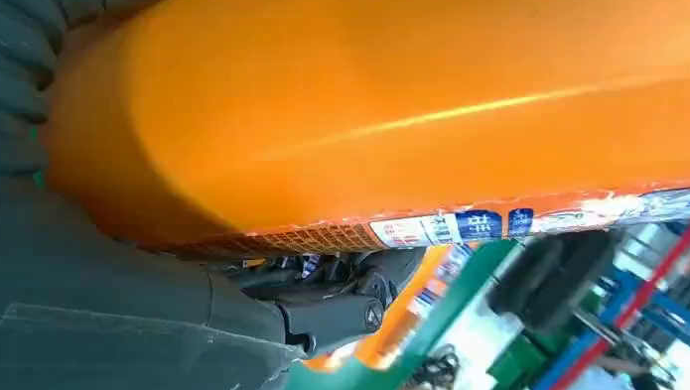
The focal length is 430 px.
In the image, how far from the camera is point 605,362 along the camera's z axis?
210.5cm

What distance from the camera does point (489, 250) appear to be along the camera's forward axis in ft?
2.443

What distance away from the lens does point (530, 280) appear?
825 millimetres

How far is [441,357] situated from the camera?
0.847 meters
